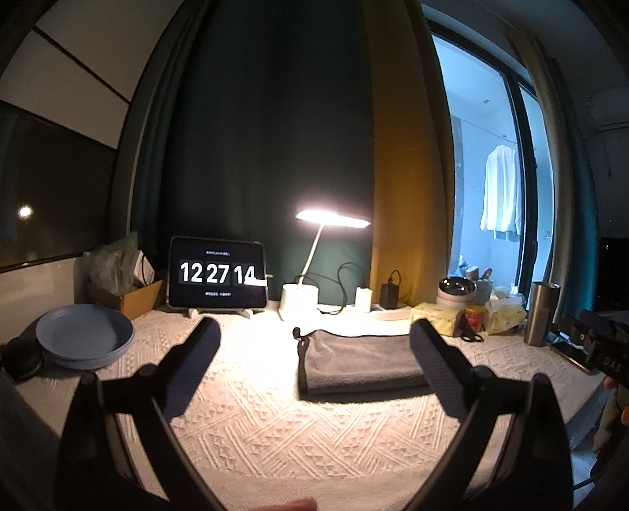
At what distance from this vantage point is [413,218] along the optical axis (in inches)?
25.74

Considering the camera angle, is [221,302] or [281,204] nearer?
[221,302]

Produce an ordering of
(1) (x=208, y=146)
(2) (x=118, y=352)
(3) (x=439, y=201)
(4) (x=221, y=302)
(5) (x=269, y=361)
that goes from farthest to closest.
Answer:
(3) (x=439, y=201)
(1) (x=208, y=146)
(4) (x=221, y=302)
(5) (x=269, y=361)
(2) (x=118, y=352)

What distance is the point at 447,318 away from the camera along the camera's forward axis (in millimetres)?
497

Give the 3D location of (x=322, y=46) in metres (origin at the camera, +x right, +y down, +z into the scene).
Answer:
(0.035, -0.677, 0.570)

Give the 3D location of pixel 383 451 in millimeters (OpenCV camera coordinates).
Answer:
(77, 213, 186)

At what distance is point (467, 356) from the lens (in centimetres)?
39.0

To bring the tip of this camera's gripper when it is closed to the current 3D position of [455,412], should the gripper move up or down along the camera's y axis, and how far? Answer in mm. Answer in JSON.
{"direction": "down", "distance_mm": 21}

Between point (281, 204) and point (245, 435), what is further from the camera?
point (281, 204)

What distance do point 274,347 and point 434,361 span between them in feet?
1.273

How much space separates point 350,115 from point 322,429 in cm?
72.4

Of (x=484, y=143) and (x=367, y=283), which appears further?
(x=484, y=143)

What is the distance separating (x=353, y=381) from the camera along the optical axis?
11.72 inches

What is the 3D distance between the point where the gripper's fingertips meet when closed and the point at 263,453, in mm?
179

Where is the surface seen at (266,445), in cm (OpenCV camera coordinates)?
(-4.8, 19.9, 18.8)

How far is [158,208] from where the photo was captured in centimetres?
59.1

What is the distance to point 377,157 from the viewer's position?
0.646 m

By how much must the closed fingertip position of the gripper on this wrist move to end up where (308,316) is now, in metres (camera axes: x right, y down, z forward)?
(-0.010, 0.121, 0.458)

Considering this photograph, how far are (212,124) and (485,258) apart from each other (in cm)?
268.9

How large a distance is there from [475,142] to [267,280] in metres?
2.569

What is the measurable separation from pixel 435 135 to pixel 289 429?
0.792 meters

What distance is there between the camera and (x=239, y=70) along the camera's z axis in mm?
556

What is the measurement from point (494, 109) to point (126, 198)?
3.307 metres

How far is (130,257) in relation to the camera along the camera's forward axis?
0.392m

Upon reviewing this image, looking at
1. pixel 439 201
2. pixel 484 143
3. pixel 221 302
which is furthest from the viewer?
pixel 484 143

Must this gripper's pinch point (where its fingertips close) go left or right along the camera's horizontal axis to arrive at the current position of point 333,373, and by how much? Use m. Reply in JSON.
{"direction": "right", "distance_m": 0.031}

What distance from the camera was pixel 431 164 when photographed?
0.611 meters
